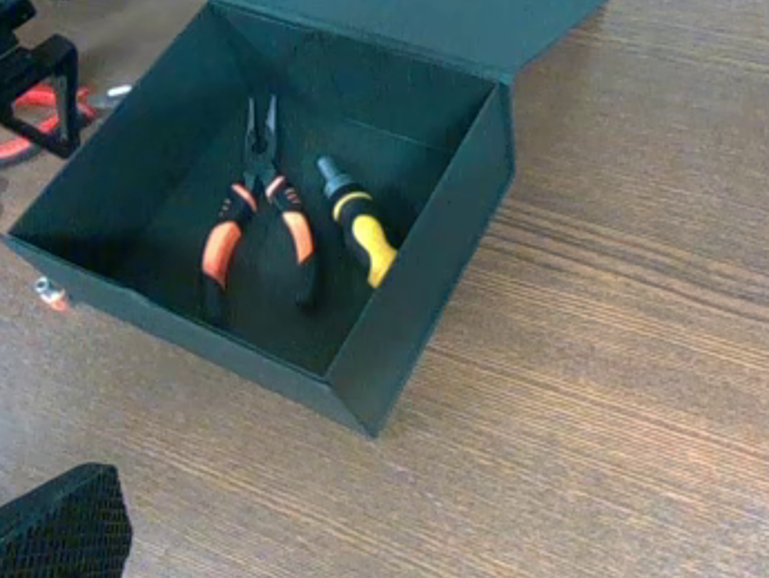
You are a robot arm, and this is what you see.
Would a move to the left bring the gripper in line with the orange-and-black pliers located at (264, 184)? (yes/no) yes
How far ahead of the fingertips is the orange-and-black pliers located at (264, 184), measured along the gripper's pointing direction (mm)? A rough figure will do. 347 mm along the approach axis.
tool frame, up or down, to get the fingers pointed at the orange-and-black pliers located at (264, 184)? Go down.
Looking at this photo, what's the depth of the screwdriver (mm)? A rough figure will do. 411 mm or so.
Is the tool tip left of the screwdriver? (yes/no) no
